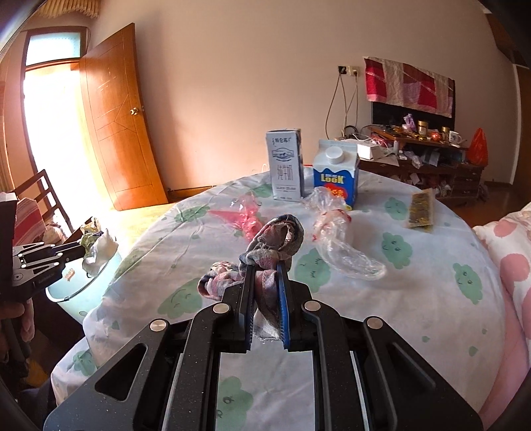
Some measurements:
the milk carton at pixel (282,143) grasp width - 58 mm
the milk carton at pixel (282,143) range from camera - 323 mm
